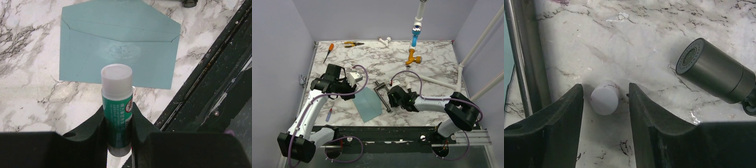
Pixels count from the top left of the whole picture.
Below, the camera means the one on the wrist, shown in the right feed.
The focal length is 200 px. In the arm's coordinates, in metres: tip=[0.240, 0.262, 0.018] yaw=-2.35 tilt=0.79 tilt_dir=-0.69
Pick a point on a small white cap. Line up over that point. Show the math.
Small white cap: at (604, 98)
Where the gripper would land: (605, 89)
Gap right in the picture ≈ 0.001 m
Gap up in the picture ≈ -0.004 m
Picture right, in the arm's axes = (cos(yaw), sin(yaw)) = (cos(-2.35), sin(-2.35)) = (-0.703, -0.711)
Picture up, in the arm's axes = (-sin(yaw), cos(yaw)) = (0.711, -0.703)
Move = gap right × picture right + gap up × picture up = 0.001 × (-0.703, -0.711) + (-0.004) × (0.711, -0.703) = (-0.004, 0.002) m
Goal = tip + move = (0.240, 0.262) + (-0.004, 0.002) = (0.236, 0.264) m
Distance to move = √((-0.004)² + 0.002²) = 0.004 m
Lined up already (within 0.02 m)? 0.004 < 0.02, so yes
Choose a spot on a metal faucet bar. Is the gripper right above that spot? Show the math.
Metal faucet bar: at (515, 25)
Where the gripper would land: (605, 89)
Gap right in the picture ≈ -0.055 m
Gap up in the picture ≈ 0.047 m
Picture right, in the arm's axes = (cos(yaw), sin(yaw)) = (cos(-2.35), sin(-2.35)) = (-0.703, -0.711)
Picture up, in the arm's axes = (-sin(yaw), cos(yaw)) = (0.711, -0.703)
Move = gap right × picture right + gap up × picture up = -0.055 × (-0.703, -0.711) + 0.047 × (0.711, -0.703) = (0.072, 0.006) m
Goal = tip + move = (0.240, 0.262) + (0.072, 0.006) = (0.312, 0.268) m
Distance to move = √(0.072² + 0.006²) = 0.072 m
Lined up (within 0.02 m)? 0.072 ≥ 0.02, so no
